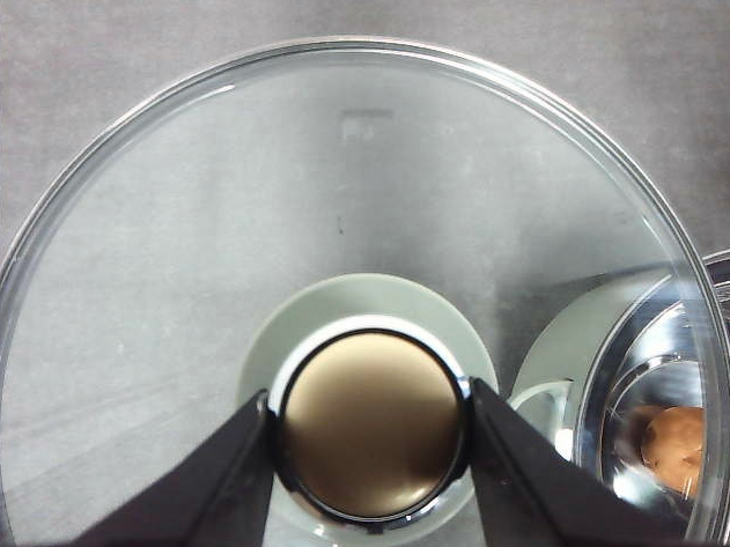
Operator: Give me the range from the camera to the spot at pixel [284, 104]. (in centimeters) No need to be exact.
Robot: 46 centimeters.
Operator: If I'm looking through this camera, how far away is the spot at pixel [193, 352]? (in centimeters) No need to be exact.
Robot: 41 centimeters.
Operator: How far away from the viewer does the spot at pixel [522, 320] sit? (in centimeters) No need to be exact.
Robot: 41 centimeters.
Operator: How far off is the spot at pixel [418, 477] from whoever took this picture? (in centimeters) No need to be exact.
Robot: 11 centimeters.
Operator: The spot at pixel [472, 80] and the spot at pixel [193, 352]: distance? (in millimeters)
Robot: 313 millimeters.
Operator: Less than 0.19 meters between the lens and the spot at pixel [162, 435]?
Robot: No.
